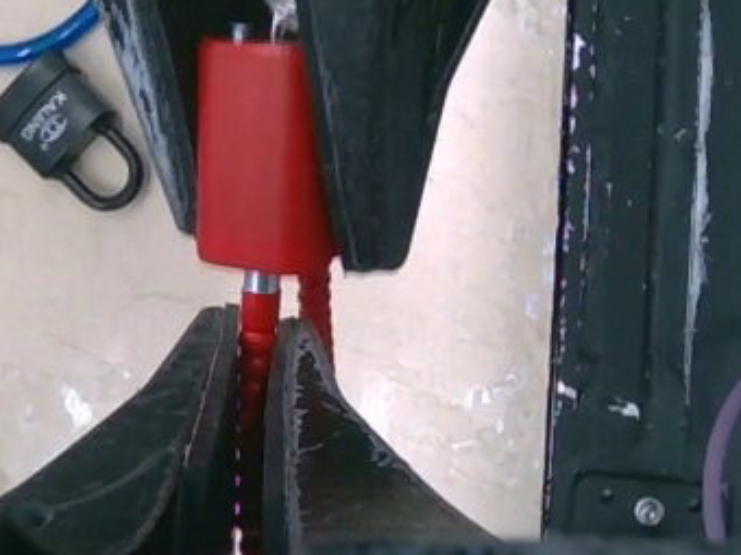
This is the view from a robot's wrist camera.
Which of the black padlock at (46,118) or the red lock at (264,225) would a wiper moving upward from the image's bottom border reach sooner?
the red lock

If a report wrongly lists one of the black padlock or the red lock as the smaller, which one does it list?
the black padlock

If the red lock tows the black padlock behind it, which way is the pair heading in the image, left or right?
right

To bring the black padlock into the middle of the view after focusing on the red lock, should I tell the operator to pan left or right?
left

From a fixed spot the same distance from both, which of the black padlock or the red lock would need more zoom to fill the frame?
the red lock

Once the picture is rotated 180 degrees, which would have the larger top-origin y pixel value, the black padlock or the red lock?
the black padlock

